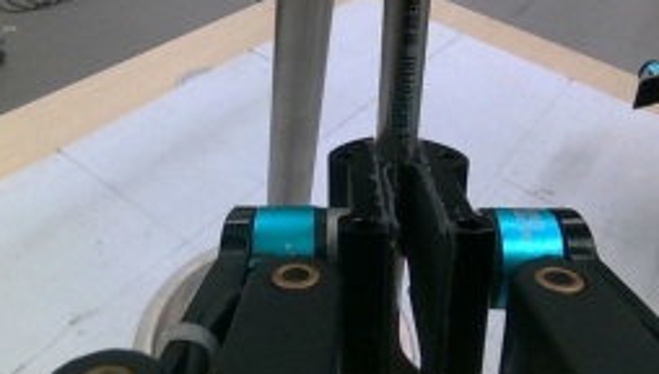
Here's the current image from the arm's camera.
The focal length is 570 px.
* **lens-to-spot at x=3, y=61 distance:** 157 cm
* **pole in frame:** yes
